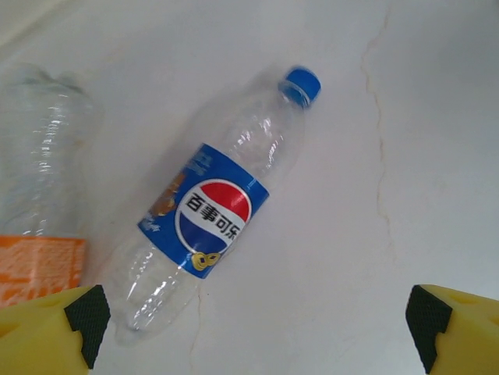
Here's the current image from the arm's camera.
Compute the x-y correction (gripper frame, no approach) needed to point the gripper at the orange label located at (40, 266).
left by 139 mm / down by 60 mm
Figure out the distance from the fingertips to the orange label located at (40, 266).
approximately 174 mm
